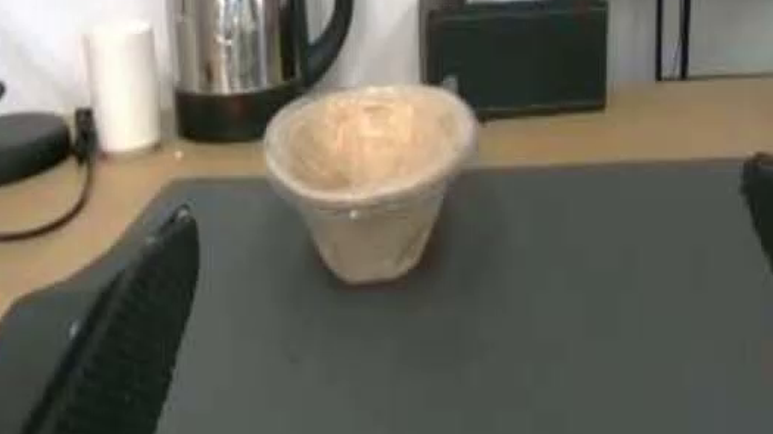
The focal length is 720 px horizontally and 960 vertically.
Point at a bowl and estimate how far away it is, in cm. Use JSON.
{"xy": [365, 159], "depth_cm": 57.3}
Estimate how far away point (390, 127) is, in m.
0.585
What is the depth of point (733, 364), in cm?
37.4
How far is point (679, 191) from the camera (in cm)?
58.0
